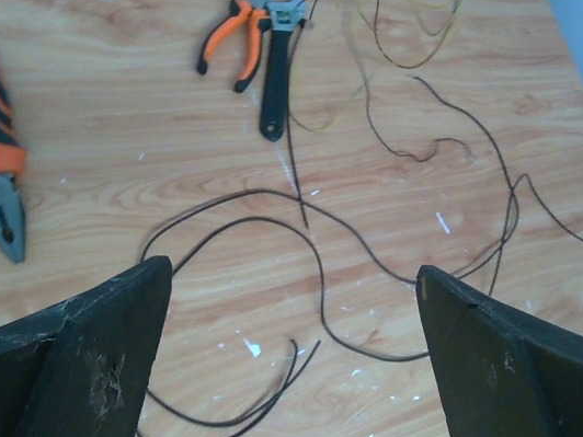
How far from the camera would you say pixel (484, 124) is?
a. 29 cm
b. 55 cm
c. 8 cm
d. 15 cm
Answer: b
How far from the camera would you say pixel (550, 36) is?
a. 30 cm
b. 67 cm
Answer: b
How far from the camera would you say pixel (463, 149) is?
a. 106 cm
b. 13 cm
c. 26 cm
d. 52 cm
Answer: d
How far from the camera would you say pixel (566, 192) is?
a. 82 cm
b. 28 cm
c. 40 cm
d. 57 cm
Answer: d
